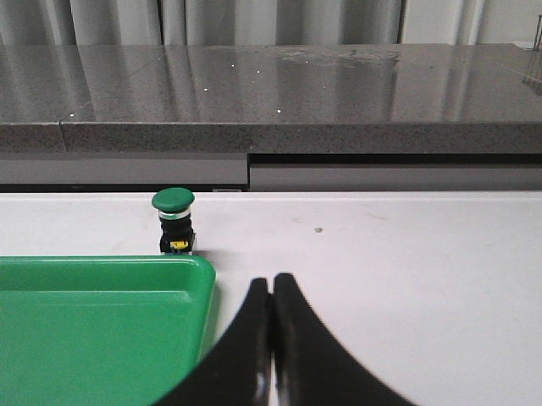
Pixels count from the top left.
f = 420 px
**Question:** Fingertips: closer than 60 cm to the green button?
**Answer:** yes

